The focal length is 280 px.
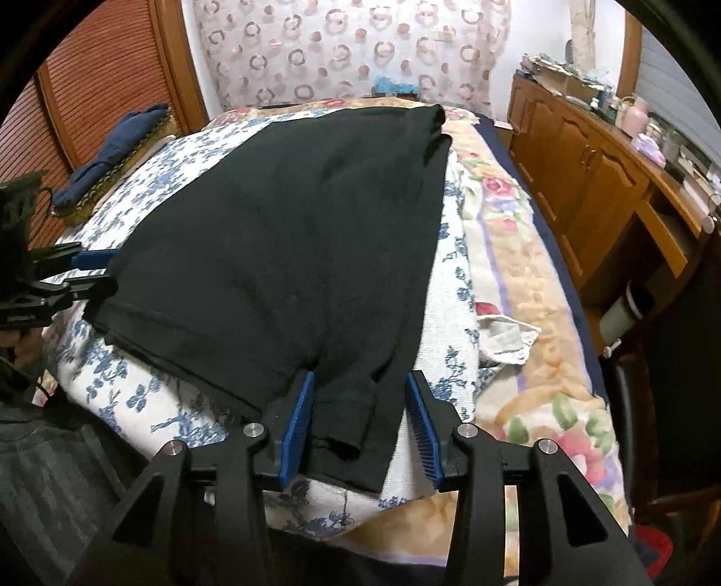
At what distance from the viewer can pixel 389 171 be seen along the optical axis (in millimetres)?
162

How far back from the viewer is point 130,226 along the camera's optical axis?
0.216 m

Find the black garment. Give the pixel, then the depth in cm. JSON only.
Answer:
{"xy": [289, 253], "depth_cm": 13.6}

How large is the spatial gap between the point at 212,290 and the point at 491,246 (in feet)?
1.567

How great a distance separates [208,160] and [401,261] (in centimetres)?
29.7

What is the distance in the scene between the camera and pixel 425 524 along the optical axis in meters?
0.219

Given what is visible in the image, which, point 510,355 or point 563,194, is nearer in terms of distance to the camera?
point 510,355

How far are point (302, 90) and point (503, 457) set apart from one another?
2.144 meters

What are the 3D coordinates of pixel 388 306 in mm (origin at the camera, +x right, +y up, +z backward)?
(12, 1, -120)

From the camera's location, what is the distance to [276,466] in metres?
0.062

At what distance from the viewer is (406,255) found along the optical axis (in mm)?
135

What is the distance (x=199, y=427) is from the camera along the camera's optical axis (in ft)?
0.337

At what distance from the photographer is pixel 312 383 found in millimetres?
101

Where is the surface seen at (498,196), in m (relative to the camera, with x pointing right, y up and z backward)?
(0.333, 0.267, -0.578)

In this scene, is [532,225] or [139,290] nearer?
[139,290]

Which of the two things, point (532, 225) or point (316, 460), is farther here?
point (532, 225)

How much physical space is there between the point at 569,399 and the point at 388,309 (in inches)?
14.06

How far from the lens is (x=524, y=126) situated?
1.191 meters
